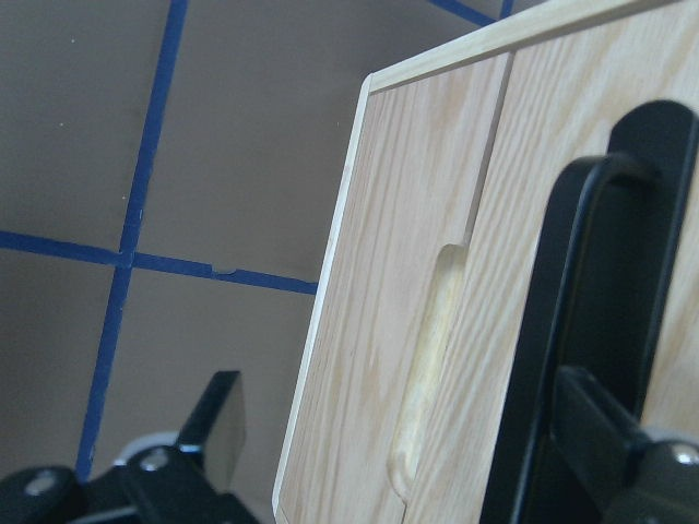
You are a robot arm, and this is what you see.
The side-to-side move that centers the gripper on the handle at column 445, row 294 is 2.9 centimeters to the right.
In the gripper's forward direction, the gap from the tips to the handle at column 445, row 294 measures 9.5 centimeters.
